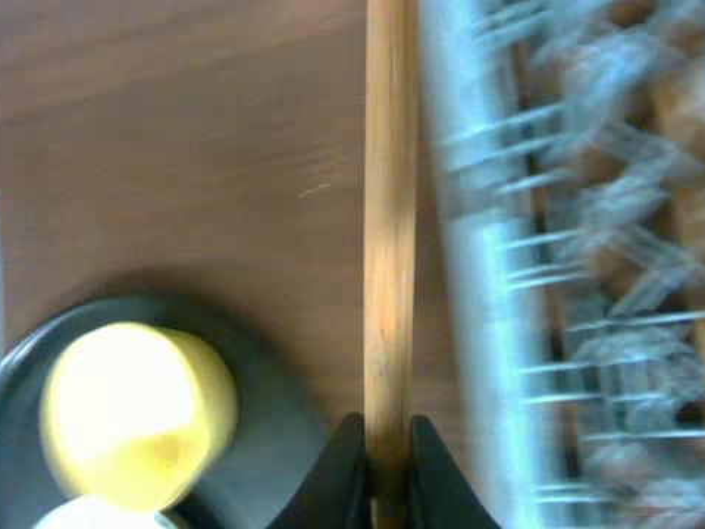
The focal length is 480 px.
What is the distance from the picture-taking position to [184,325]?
0.34m

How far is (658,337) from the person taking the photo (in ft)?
0.74

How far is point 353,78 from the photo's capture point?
0.31 metres

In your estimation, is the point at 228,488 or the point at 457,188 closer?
the point at 457,188

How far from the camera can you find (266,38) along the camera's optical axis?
1.107ft

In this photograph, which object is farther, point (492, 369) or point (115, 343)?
point (115, 343)

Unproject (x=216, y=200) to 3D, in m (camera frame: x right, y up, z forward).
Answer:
(-0.096, 0.046, 0.348)

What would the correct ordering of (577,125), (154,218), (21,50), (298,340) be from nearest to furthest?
(577,125), (298,340), (154,218), (21,50)

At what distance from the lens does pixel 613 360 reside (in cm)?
23.5

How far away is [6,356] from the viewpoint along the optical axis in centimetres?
42.7

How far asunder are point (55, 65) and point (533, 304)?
435 millimetres

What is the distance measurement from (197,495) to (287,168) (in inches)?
9.31

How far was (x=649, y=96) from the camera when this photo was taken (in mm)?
233

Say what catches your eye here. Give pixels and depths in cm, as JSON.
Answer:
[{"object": "grey dishwasher rack", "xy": [507, 294], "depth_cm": 25.9}]

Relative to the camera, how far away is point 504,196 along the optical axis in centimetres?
26.2

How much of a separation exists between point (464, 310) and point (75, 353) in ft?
0.83

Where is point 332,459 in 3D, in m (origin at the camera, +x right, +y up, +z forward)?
(-0.003, -0.030, 0.073)

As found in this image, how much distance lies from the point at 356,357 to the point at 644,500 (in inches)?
6.73
